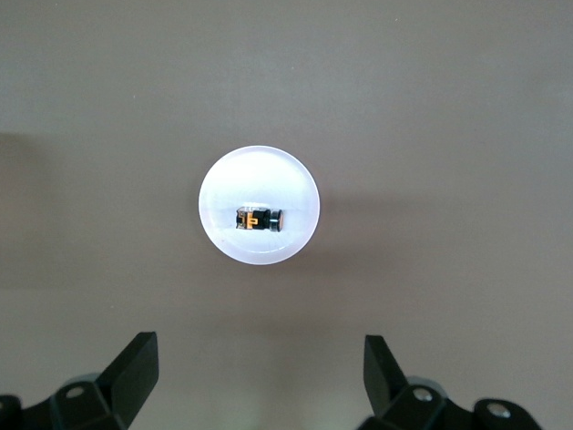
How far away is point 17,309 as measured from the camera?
607 mm

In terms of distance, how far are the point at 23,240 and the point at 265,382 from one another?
477mm

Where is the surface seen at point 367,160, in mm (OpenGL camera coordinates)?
(124, 83, -540)

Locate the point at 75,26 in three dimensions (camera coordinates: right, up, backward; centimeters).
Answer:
(-30.9, 27.5, -51.2)

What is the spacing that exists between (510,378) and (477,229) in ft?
0.920

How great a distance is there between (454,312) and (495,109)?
0.327 meters

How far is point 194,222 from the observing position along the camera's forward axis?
1.861 feet

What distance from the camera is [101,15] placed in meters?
0.508

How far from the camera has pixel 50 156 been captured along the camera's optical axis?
0.551 m

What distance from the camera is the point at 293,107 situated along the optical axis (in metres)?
0.527

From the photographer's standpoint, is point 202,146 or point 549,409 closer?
point 202,146

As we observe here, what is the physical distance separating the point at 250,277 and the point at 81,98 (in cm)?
38.0

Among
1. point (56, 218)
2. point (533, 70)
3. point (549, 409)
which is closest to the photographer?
point (533, 70)

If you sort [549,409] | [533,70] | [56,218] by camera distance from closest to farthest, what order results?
[533,70] < [56,218] < [549,409]

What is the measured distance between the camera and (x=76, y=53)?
1.703ft

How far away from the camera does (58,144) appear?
0.547 m

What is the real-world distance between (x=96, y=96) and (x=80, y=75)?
1.44 inches

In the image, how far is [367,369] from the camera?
13.9 cm

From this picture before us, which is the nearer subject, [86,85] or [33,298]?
[86,85]

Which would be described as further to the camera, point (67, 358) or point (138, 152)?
point (67, 358)

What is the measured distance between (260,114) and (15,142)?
1.269 ft

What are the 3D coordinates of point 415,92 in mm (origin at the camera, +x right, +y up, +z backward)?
(191, 181, -517)

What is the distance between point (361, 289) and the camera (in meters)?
0.582
